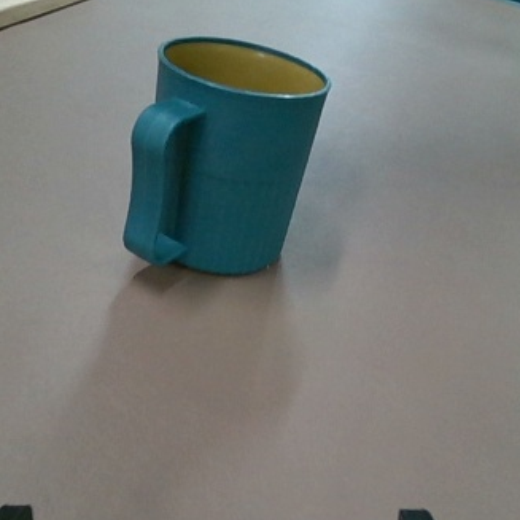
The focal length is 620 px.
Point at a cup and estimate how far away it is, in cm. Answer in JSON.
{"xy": [221, 145], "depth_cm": 27.2}
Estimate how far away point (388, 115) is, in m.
0.573
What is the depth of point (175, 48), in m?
0.292
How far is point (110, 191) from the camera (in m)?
0.360
